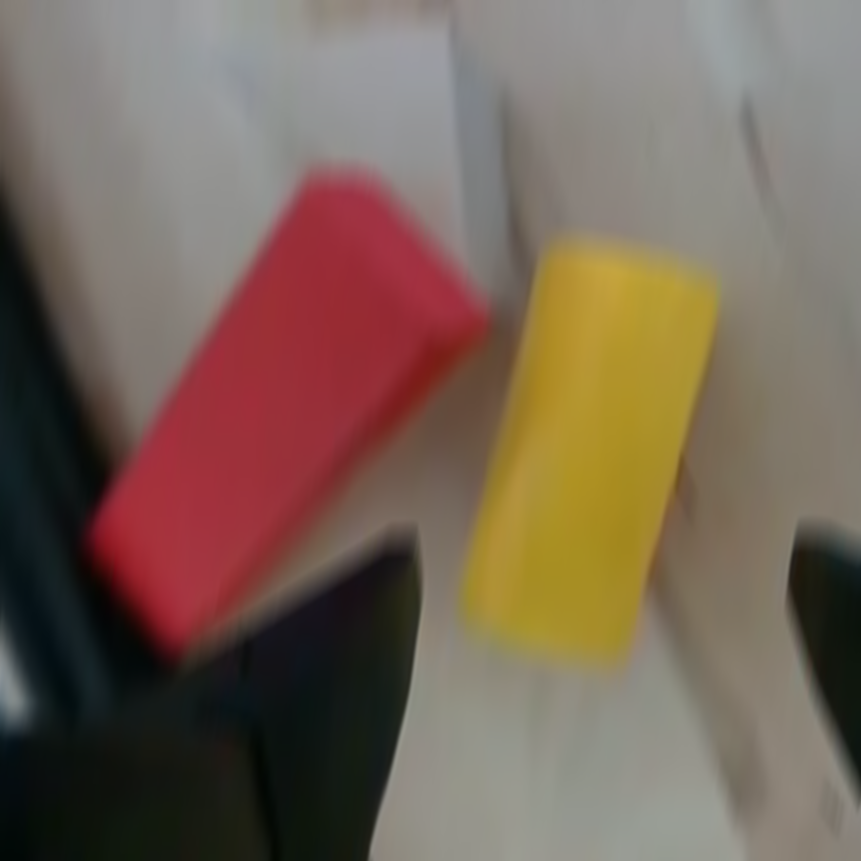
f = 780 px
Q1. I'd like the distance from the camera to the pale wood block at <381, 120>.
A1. 11.2 centimeters

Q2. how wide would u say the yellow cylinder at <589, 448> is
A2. 2.8 centimeters

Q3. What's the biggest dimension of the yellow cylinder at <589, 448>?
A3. 5.9 centimeters

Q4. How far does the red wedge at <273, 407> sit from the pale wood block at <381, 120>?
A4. 4.5 centimeters

